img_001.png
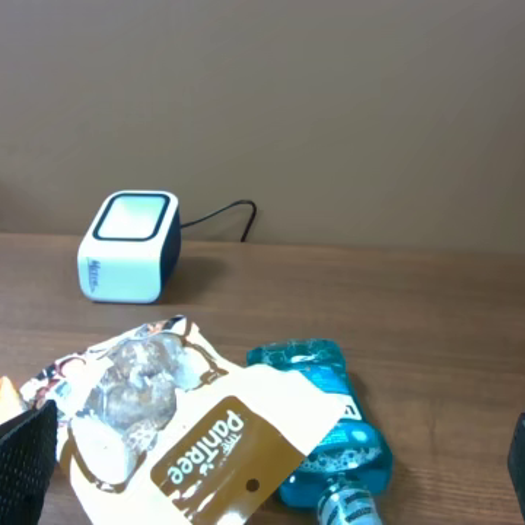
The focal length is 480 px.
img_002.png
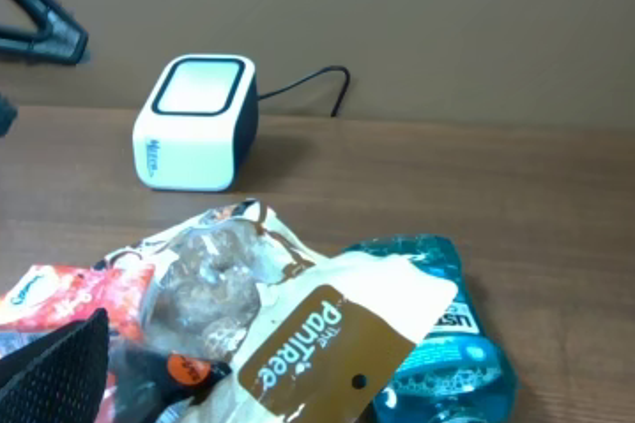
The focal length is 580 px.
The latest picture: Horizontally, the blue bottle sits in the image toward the right.
